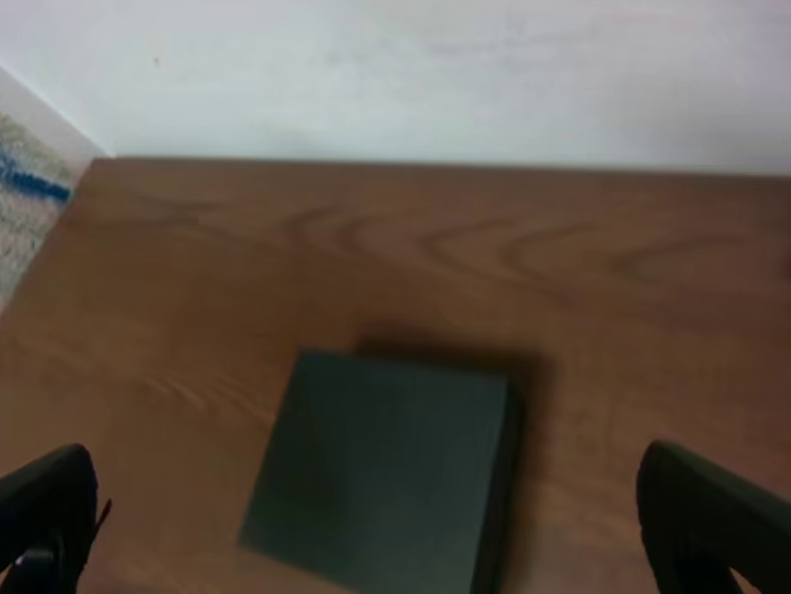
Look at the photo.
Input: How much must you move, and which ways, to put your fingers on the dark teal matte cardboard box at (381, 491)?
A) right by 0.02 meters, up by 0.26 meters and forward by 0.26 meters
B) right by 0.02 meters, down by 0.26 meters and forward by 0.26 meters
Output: B
